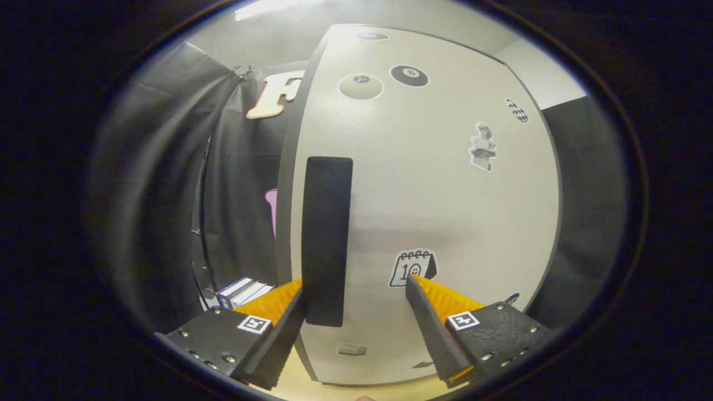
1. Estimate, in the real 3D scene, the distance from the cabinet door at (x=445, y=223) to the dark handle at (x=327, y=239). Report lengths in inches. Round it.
3 in
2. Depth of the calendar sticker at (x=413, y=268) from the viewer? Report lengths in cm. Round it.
12 cm
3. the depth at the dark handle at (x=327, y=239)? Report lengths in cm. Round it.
9 cm
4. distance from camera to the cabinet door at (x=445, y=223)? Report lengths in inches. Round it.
5 in
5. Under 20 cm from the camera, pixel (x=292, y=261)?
Yes
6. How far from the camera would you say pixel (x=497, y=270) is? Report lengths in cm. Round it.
12 cm
